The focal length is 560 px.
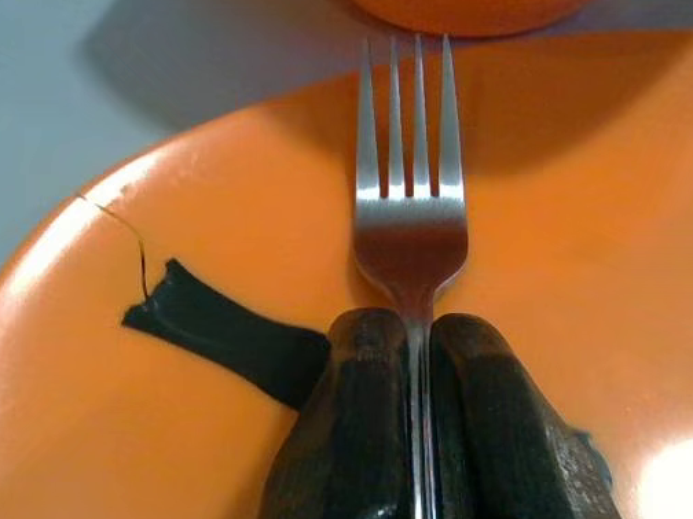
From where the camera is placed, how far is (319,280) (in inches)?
4.55

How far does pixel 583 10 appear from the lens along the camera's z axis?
0.545 feet

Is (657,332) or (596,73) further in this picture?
(596,73)

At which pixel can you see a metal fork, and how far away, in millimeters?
[409,217], 120 millimeters

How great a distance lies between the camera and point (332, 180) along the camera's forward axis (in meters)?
0.13

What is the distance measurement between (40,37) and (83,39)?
1.5 cm

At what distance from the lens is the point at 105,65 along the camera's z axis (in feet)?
0.58

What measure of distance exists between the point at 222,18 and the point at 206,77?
31 mm

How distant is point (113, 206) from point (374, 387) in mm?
77

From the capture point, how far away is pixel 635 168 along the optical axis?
0.12 meters

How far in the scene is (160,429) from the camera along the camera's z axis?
0.326 feet

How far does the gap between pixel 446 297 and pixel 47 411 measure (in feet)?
0.25

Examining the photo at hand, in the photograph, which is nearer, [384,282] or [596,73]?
[384,282]

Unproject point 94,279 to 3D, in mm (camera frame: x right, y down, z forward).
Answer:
(-50, 4, 113)

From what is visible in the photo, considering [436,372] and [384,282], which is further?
[384,282]

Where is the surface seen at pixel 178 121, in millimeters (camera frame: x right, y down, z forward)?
(-45, -37, 155)

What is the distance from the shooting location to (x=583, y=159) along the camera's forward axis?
12.7 cm

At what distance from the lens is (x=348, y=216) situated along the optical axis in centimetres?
12.4
